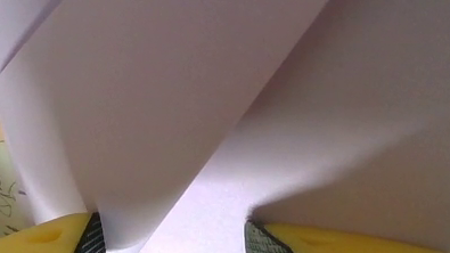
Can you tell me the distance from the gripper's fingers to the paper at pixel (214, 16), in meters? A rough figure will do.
Estimated at 0.05 m.

